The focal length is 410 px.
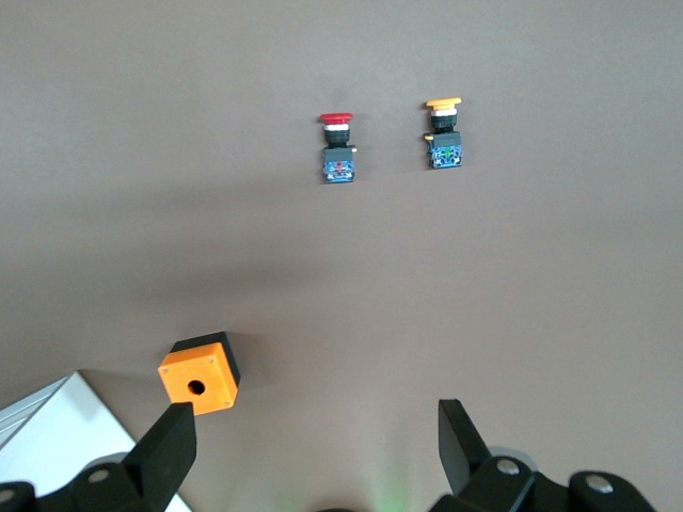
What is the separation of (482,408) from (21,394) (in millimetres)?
655

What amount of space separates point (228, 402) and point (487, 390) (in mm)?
366

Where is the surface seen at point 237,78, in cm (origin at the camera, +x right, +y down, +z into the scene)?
(-12.0, -20.2, 46.2)

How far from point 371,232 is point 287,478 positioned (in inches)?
16.10

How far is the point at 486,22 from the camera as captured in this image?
0.457 metres

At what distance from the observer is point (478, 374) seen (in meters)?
0.594

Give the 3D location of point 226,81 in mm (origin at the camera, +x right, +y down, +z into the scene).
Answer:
(-132, -198, 462)

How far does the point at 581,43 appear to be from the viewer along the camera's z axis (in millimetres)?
468

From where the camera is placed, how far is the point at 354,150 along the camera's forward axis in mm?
467

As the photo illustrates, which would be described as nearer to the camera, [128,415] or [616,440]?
[128,415]

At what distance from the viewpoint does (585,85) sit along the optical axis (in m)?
0.482

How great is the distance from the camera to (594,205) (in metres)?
0.527

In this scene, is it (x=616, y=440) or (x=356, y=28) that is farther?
(x=616, y=440)

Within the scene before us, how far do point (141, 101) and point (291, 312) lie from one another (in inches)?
12.14

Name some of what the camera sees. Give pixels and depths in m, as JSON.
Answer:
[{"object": "orange box", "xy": [199, 373], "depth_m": 0.504}]

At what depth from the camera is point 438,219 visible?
0.522 metres

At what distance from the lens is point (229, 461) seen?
0.619 metres

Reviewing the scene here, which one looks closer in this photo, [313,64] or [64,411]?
[313,64]
